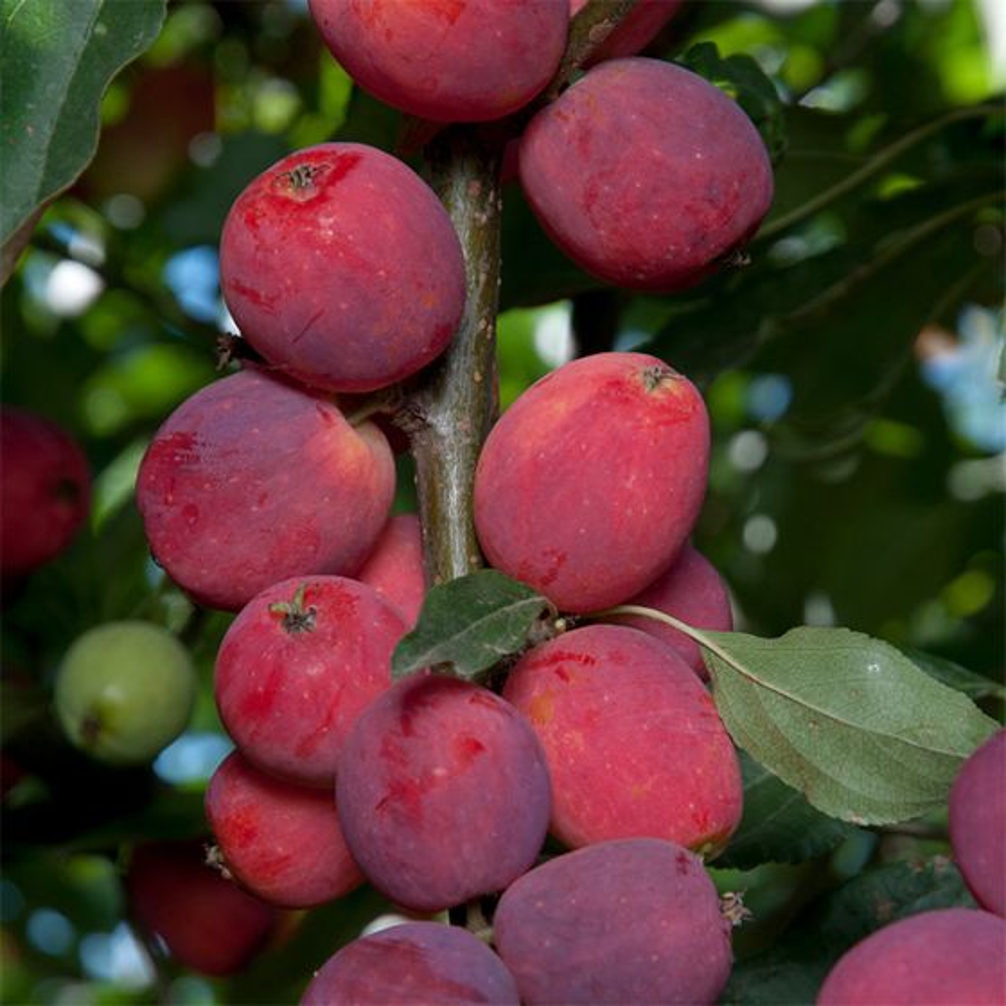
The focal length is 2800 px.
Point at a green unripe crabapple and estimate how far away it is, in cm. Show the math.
Location: (124, 692)
Edge pixels: (88, 753), (162, 629)
Size in pixels = sqrt((162 - 88)**2 + (753 - 629)**2) = 144 px
True size ~ 3.1 cm
Depth = focal length * true size / size in pixels = 2800 * 3.1 / 144 = 60.3 cm
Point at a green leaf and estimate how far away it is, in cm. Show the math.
Location: (845, 721)
Edge pixels: (708, 663), (956, 767)
Size in pixels = sqrt((956 - 708)**2 + (767 - 663)**2) = 269 px
True size ~ 4.1 cm
Depth = focal length * true size / size in pixels = 2800 * 4.1 / 269 = 42.7 cm
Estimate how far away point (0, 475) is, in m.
0.668
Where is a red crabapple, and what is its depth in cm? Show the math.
Location: (593, 478)
Edge pixels: (529, 584), (665, 363)
Size in pixels = sqrt((665 - 529)**2 + (584 - 363)**2) = 259 px
True size ~ 3.8 cm
Depth = focal length * true size / size in pixels = 2800 * 3.8 / 259 = 41.1 cm
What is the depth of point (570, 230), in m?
0.438
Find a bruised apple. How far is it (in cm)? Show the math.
Location: (261, 489)
Edge pixels: (141, 512), (394, 464)
Size in pixels = sqrt((394 - 141)**2 + (512 - 464)**2) = 258 px
True size ~ 4.0 cm
Depth = focal length * true size / size in pixels = 2800 * 4.0 / 258 = 43.4 cm
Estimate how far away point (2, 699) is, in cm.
64.9
